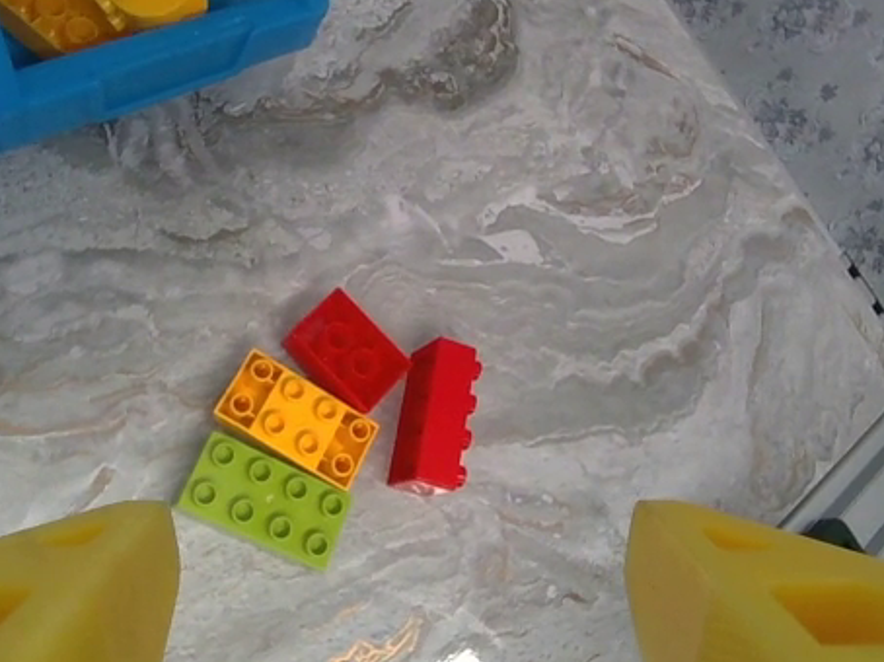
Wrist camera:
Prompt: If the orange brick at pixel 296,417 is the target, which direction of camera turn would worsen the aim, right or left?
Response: right

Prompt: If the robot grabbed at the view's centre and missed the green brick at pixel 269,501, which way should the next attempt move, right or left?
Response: left

